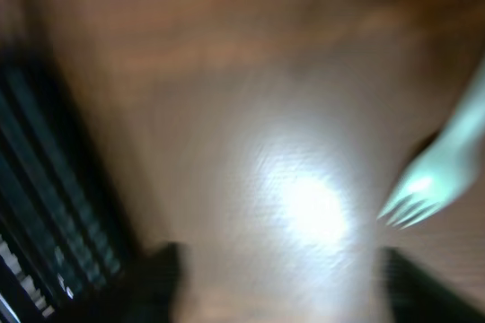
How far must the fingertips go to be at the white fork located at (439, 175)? Roughly 10.8 centimetres.
